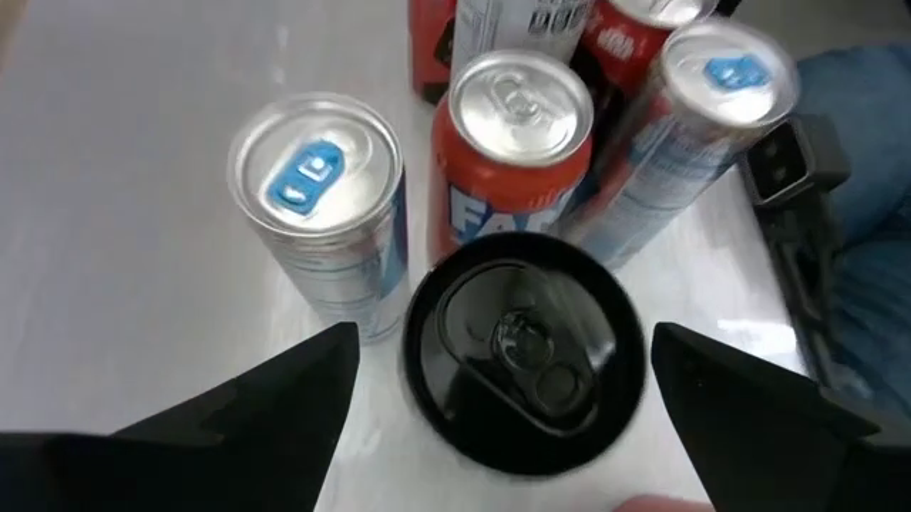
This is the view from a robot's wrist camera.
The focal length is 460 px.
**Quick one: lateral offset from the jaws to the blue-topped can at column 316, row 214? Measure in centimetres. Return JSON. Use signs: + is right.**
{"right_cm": -5.2}

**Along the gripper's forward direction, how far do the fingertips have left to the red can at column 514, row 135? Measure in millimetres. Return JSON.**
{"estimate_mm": 75}

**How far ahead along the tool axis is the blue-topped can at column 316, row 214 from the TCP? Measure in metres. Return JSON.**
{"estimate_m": 0.035}

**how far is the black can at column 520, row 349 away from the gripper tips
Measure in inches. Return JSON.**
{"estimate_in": 0.3}

